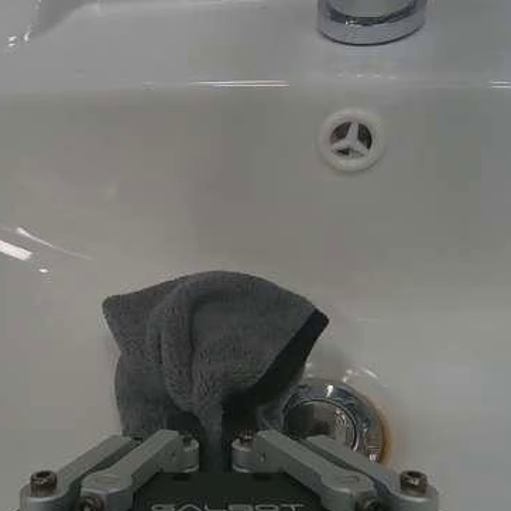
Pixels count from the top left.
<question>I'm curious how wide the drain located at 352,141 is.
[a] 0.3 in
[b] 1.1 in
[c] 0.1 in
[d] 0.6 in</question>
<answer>[b]</answer>
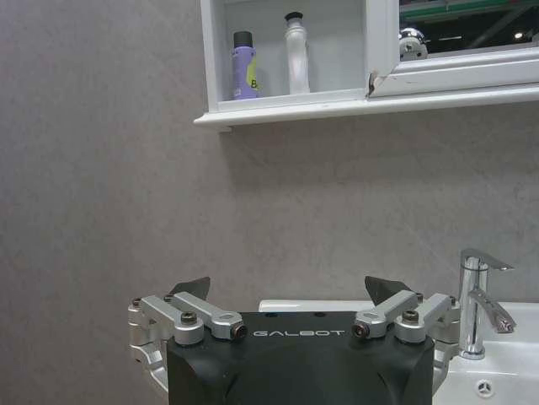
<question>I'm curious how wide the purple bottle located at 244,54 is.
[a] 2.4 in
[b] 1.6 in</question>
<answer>[b]</answer>
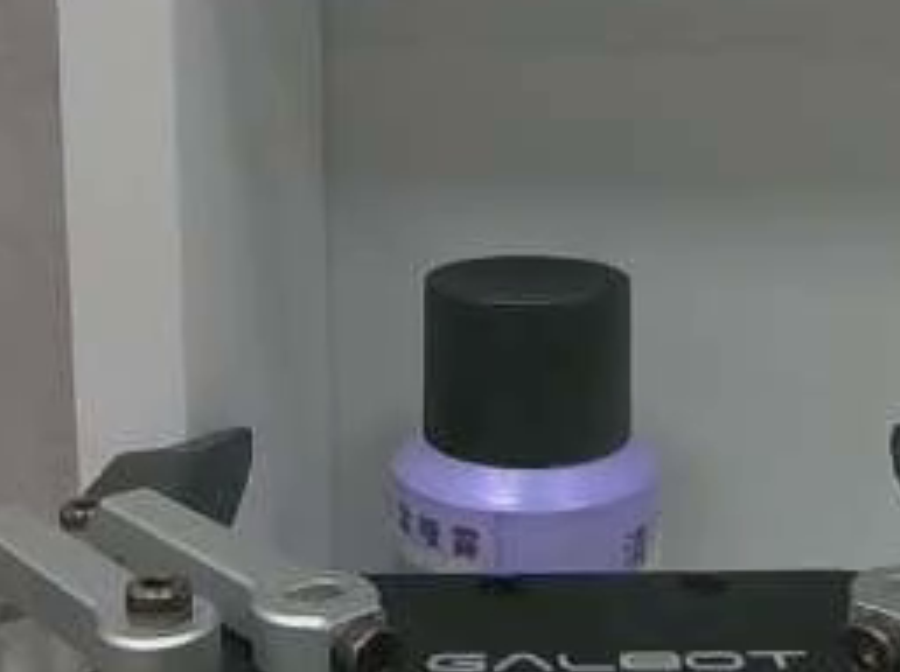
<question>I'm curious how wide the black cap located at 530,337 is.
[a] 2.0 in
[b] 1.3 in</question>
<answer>[b]</answer>
